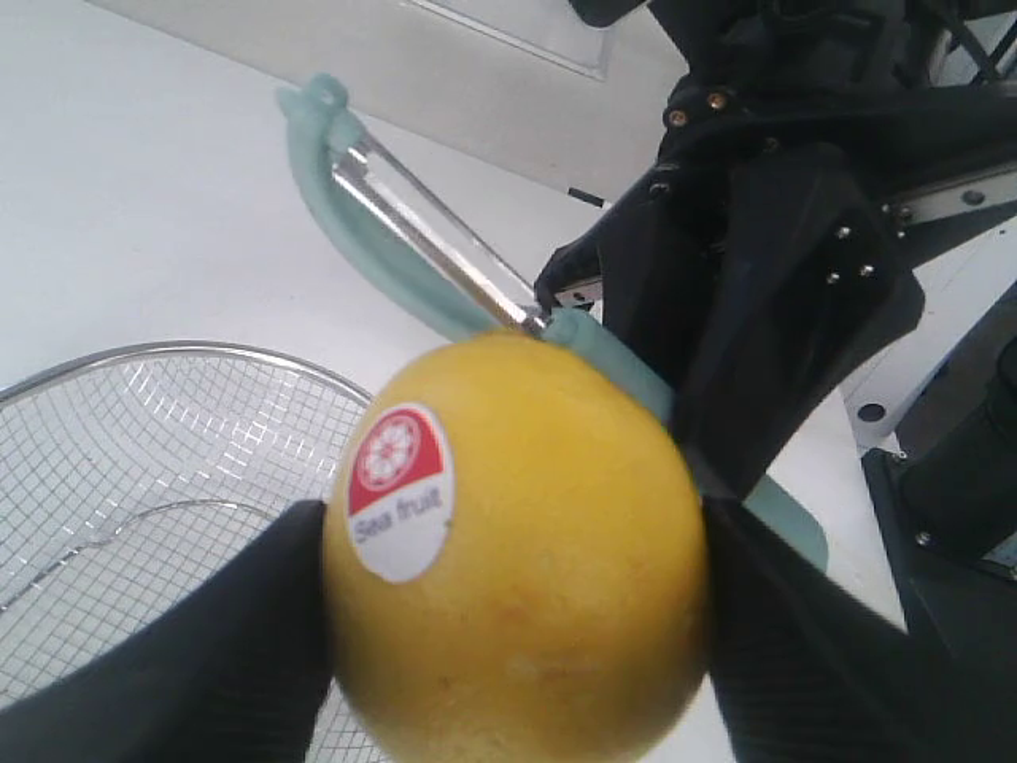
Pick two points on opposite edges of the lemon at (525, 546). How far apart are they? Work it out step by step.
True span: about 5.1 cm
Opposite edges: (324, 546), (704, 546)
Span in pixels = 704 - 324 = 380 px
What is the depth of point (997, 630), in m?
0.50
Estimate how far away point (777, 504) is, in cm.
15.3
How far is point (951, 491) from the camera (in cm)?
54.1
